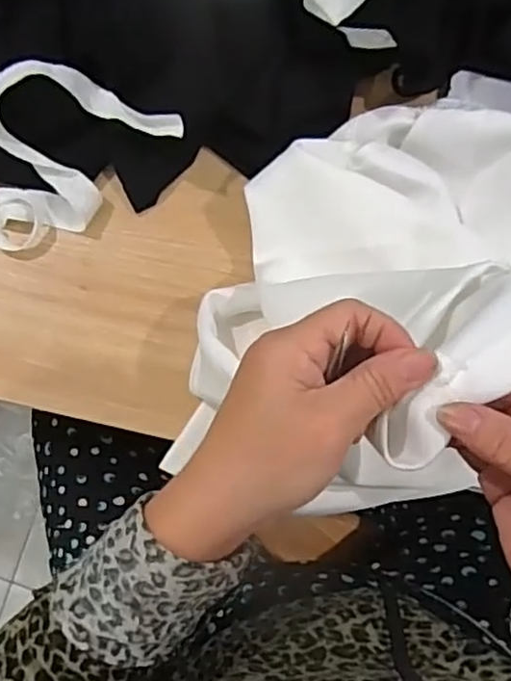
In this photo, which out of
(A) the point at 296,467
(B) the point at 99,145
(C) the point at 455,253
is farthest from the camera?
(B) the point at 99,145

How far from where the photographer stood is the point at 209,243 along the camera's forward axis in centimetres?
50.8

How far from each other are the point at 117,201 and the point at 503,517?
35.1 centimetres

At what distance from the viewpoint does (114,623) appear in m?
0.285

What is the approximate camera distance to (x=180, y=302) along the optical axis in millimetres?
498

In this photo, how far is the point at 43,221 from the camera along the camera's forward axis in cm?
50.2

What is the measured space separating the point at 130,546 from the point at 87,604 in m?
0.038

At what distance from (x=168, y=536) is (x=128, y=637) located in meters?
0.056

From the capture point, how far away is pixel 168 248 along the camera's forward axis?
50.6 cm

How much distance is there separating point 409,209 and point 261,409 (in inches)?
8.97

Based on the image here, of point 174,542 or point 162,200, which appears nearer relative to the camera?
point 174,542

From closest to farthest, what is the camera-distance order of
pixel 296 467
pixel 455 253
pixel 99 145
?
pixel 296 467, pixel 455 253, pixel 99 145

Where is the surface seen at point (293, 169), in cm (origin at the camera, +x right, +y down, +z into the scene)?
(2.5, -11.7, 46.3)

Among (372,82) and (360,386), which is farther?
(372,82)

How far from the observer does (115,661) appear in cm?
29.1

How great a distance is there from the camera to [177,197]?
511mm

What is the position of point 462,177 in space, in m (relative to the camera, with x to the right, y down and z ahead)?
(0.140, -0.111, 0.475)

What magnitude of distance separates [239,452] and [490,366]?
114 millimetres

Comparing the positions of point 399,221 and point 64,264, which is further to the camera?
point 64,264

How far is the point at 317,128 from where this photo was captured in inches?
20.34

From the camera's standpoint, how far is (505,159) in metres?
0.462

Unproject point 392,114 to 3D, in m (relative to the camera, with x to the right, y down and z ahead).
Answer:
(0.092, -0.155, 0.473)

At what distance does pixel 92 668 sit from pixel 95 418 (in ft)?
0.736
